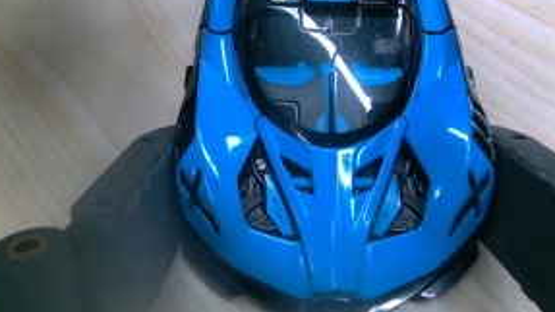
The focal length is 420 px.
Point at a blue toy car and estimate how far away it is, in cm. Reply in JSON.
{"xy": [337, 175], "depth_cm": 7.0}
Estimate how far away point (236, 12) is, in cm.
7.7
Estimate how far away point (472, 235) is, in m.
0.08
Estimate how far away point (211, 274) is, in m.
0.09
